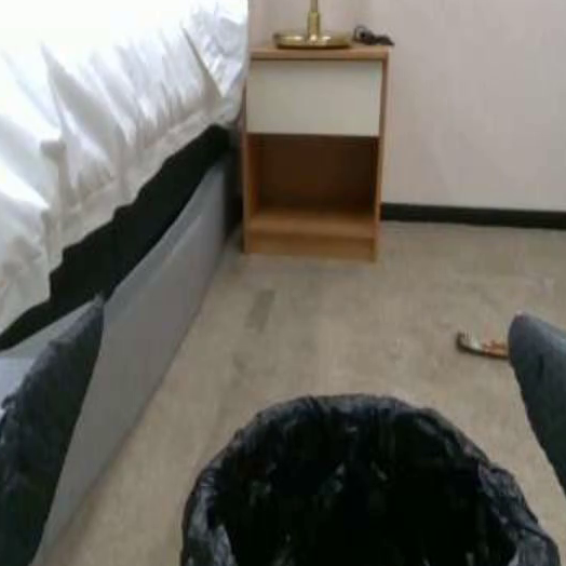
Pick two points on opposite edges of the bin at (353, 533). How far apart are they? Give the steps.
Actual span ≈ 26.3 cm
Opposite edges: (183, 533), (547, 533)
Span in the image = 547 - 183 = 364 px
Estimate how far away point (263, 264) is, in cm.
152.7
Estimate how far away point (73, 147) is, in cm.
62.8
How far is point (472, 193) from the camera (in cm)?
175.8
